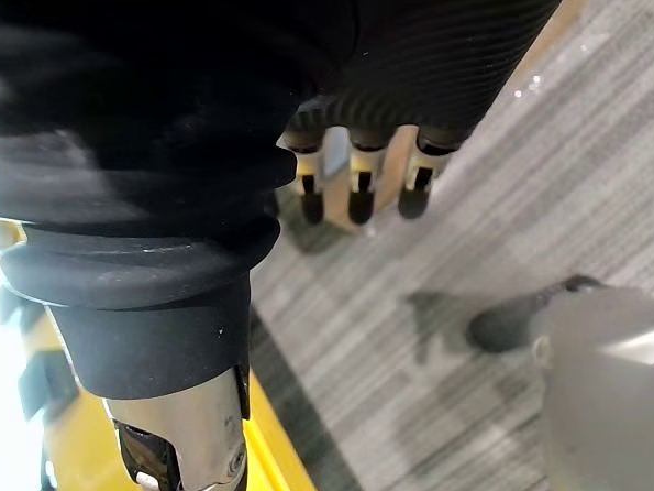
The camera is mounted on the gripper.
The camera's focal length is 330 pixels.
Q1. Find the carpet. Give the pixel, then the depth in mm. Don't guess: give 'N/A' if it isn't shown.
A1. (544,167), 520 mm

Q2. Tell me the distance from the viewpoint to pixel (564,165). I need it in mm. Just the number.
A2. 511

